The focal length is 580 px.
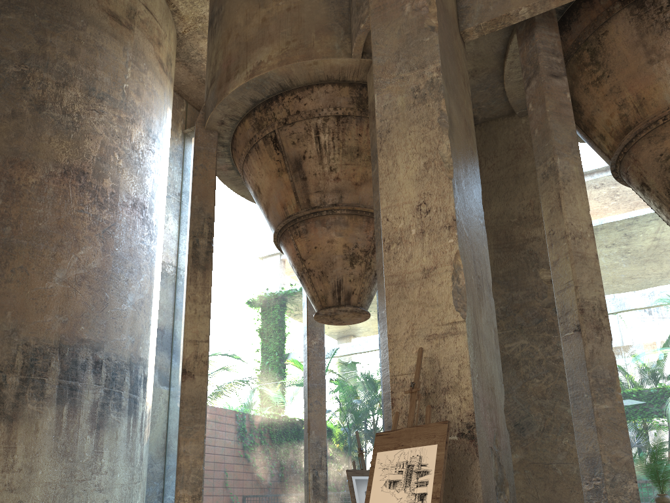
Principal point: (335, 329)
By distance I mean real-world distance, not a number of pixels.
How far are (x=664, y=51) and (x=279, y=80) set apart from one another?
4407mm

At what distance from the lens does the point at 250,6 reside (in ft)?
25.6

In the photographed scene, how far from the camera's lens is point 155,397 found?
41.9 ft

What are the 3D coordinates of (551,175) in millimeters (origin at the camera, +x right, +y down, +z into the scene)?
(2152, -1526, 5722)

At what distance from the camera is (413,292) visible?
4469 mm

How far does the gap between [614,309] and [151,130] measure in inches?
1477

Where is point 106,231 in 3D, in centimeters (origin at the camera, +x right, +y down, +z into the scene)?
(-387, -166, 976)

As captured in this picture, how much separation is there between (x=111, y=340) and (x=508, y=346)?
625 cm

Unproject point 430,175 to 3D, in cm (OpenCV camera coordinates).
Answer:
(78, -124, 466)

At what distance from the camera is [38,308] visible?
8618 mm

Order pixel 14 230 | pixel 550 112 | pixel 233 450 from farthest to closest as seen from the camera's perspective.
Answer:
1. pixel 233 450
2. pixel 14 230
3. pixel 550 112

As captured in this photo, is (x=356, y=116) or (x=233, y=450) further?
(x=233, y=450)

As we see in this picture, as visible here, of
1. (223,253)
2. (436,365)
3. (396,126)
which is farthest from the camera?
(223,253)

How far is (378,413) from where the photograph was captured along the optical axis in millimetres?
40578

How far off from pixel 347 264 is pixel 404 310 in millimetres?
3524

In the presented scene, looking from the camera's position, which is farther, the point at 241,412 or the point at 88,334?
the point at 241,412

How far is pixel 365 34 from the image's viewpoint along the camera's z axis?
676 centimetres

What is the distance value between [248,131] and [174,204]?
6836mm

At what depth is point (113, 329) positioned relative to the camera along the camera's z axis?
9.54 metres

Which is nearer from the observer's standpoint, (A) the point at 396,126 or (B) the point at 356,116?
(A) the point at 396,126

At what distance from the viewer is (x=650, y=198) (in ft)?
21.7

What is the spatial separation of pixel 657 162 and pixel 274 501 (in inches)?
1247

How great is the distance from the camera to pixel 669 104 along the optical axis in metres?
5.98
